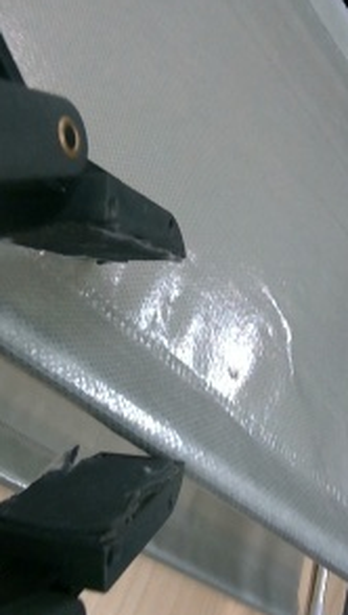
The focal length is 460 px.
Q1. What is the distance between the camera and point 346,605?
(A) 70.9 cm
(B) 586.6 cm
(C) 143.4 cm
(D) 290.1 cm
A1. C

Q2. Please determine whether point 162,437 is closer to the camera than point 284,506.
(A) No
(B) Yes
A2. B

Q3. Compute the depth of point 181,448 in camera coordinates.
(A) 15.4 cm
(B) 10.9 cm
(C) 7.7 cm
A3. B

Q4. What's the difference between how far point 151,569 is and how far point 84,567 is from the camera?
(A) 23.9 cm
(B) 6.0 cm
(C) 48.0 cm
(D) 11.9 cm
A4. A

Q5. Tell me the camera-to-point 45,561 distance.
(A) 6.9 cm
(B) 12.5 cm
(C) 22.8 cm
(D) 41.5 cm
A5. A

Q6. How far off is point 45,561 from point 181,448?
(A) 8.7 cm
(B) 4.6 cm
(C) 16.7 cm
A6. B

